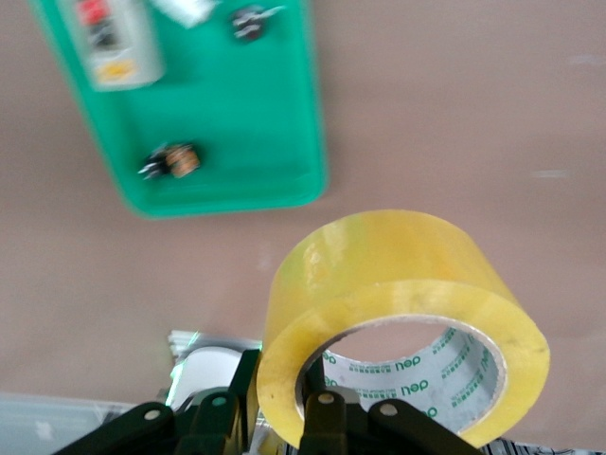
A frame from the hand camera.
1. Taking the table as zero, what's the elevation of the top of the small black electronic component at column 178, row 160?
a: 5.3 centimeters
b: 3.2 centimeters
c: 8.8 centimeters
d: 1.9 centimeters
b
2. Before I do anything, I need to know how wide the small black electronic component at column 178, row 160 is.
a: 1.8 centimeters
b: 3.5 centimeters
b
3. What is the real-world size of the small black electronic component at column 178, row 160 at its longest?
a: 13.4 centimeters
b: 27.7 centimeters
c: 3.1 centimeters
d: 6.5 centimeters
d
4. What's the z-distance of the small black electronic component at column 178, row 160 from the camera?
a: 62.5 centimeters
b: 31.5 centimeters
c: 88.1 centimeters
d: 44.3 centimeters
d
